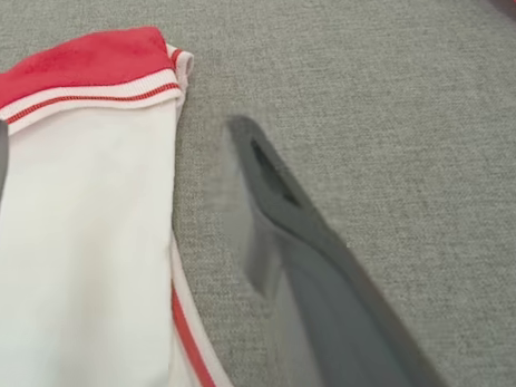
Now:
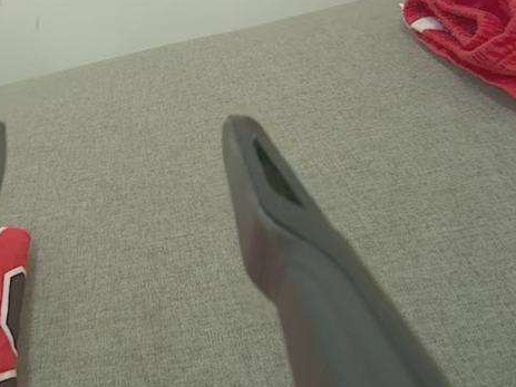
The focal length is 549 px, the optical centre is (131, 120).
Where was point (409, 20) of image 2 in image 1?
out of view
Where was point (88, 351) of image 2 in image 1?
out of view
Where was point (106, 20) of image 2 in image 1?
out of view
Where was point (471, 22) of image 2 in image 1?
out of view
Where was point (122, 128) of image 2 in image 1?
out of view
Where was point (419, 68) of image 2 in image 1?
out of view
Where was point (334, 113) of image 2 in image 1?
out of view
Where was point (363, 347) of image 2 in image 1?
on the gripper
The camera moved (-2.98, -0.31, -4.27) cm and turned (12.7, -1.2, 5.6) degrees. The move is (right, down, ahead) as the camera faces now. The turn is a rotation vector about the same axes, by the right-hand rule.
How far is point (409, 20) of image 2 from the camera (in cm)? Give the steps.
Same point in image 1: out of view, so can't triangulate
Depth by eye ~ 37.2 cm
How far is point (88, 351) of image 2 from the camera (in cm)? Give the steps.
Same point in image 1: out of view, so can't triangulate
Depth by eye ~ 22.0 cm
